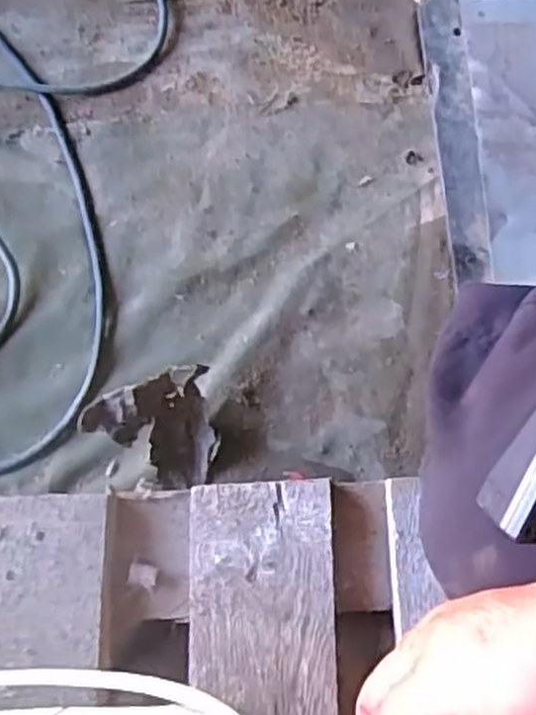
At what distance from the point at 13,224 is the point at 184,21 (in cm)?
26.3

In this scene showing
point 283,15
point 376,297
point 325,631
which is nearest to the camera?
point 325,631

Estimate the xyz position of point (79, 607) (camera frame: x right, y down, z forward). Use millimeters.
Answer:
(-106, 141, 444)

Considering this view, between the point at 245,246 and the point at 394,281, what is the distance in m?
0.136

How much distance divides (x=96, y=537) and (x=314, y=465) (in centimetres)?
19.9

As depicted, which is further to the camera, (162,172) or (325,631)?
(162,172)

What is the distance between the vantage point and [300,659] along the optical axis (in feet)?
1.397

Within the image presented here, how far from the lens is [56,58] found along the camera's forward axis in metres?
0.706

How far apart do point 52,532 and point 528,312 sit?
0.303m

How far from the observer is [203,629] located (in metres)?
0.434

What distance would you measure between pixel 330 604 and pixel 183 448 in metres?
0.199

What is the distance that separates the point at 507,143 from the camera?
2.032ft

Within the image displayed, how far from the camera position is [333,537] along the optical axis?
1.472 ft

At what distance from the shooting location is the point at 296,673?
424 mm

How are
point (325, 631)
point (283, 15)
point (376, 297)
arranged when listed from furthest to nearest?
1. point (283, 15)
2. point (376, 297)
3. point (325, 631)

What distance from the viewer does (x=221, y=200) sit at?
0.659m

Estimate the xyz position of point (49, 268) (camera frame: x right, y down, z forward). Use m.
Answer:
(-0.187, -0.080, 0.647)

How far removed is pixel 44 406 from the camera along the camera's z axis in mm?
629

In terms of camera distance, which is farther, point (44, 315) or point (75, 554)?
point (44, 315)

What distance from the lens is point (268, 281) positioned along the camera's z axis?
0.637 m

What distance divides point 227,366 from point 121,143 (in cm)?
24.0

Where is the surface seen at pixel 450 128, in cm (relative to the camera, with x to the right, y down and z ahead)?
(16.7, -21.1, 63.9)

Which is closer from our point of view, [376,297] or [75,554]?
[75,554]
